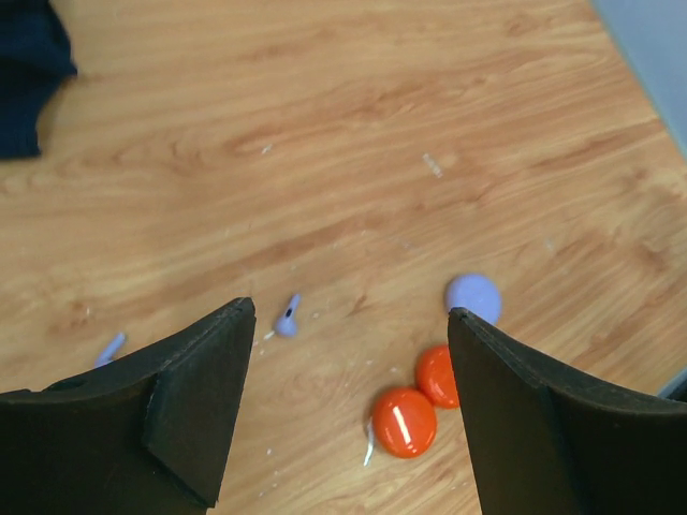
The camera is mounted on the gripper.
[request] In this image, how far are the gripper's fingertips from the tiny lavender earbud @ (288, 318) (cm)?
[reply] 16.0
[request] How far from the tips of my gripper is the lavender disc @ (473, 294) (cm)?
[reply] 22.6
